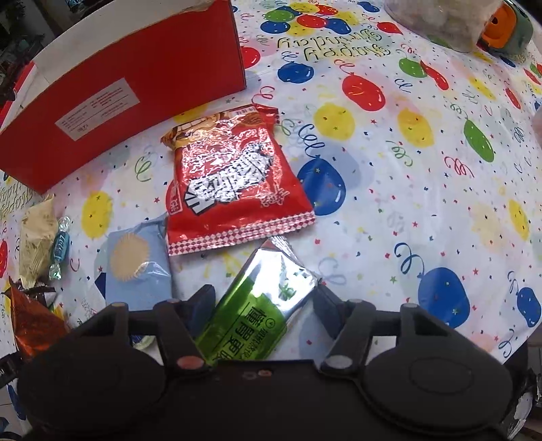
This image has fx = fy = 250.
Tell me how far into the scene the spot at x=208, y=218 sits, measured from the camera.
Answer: 6.5in
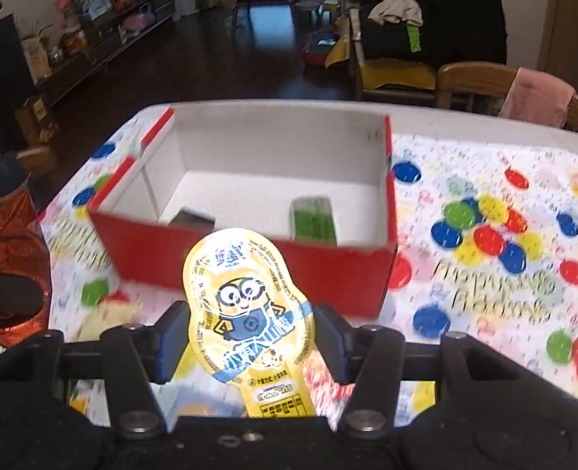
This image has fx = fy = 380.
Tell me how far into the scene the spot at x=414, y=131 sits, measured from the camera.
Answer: 23.3in
